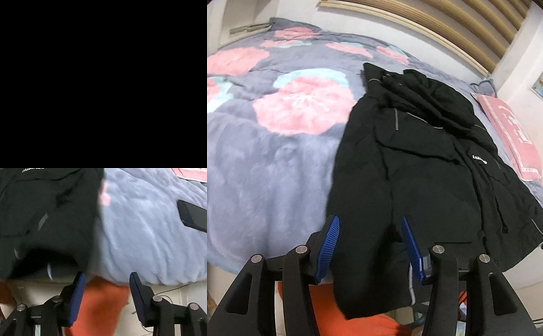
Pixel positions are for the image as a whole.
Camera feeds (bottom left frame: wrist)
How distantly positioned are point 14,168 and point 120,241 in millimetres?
379

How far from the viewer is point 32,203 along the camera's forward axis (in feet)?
0.595

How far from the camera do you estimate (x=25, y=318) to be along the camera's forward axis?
0.197 feet

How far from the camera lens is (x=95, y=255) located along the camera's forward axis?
0.197 metres

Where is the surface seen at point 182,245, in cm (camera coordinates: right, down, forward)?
(15.1, -1.0, 20.6)

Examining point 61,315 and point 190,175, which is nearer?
point 61,315

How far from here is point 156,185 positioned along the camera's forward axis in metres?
0.270

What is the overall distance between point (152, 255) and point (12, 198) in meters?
0.282

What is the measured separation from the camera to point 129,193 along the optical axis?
0.802ft

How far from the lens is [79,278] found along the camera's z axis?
0.106m

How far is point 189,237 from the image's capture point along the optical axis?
21.3cm

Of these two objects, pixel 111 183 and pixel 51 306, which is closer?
pixel 51 306

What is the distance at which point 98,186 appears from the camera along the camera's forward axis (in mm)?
221

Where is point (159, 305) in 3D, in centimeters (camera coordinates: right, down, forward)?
(3.5, 3.4, 6.8)

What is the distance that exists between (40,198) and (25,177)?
0.108m

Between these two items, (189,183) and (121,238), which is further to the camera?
(189,183)

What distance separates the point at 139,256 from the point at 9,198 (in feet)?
0.894
